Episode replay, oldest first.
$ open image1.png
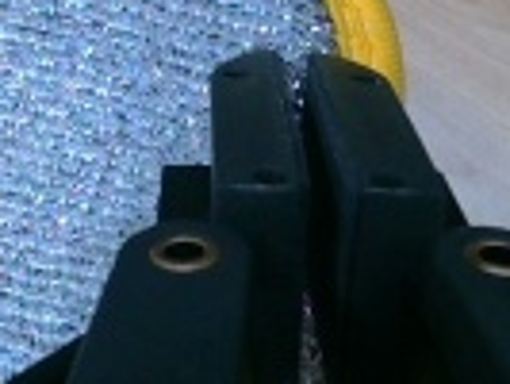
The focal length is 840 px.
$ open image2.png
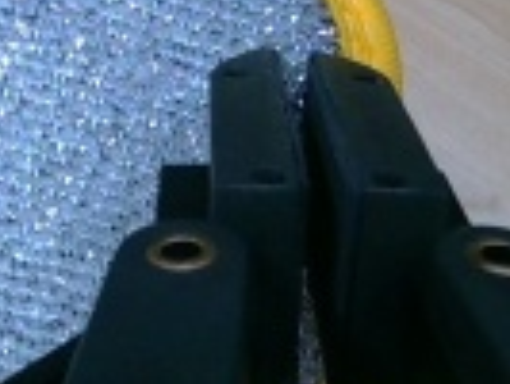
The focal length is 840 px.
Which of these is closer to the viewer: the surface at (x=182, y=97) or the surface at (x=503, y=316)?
The surface at (x=503, y=316) is closer.
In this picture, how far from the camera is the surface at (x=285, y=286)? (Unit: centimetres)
Approximately 8.1 centimetres.
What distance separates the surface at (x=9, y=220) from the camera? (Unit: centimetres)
12.6 centimetres or so.
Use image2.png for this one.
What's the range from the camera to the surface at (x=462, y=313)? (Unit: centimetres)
6.9 centimetres from the camera.
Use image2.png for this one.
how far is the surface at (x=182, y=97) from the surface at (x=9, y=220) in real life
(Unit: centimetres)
Best guess: 3.2 centimetres.
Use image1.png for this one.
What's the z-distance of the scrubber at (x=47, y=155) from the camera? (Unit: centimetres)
It's 13.1 centimetres away.
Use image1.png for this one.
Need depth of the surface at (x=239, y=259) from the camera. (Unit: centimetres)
About 7.2 centimetres.
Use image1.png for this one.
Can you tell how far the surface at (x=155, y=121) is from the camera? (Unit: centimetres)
Estimated at 12.5 centimetres.
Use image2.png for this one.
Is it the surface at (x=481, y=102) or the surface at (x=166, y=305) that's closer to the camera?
It looks like the surface at (x=166, y=305) is nearer.
